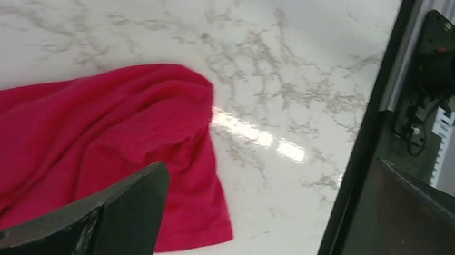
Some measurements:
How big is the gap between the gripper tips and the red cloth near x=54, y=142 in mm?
Right now, the red cloth near x=54, y=142 is 230 millimetres from the gripper tips.
